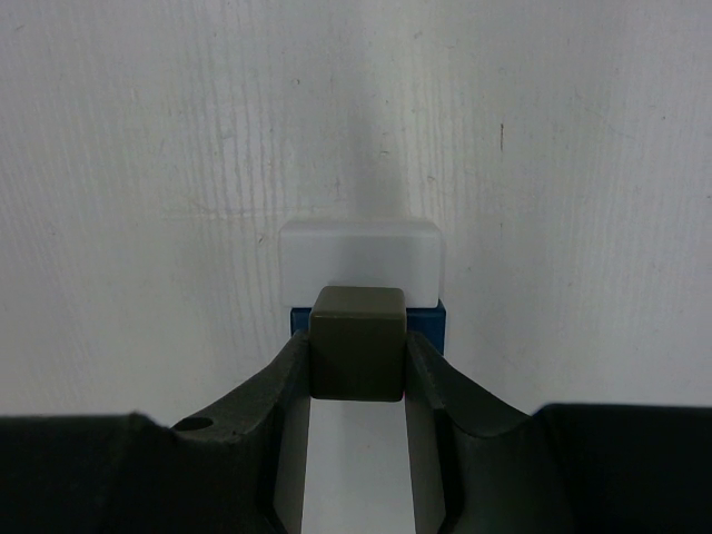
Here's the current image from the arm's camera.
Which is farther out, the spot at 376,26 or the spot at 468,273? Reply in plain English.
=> It would be the spot at 468,273.
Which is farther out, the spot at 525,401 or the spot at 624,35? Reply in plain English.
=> It would be the spot at 525,401.
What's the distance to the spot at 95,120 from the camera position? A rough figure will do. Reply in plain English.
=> It's 156 mm away.
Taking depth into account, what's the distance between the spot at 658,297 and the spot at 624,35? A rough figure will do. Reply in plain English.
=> roughly 101 mm
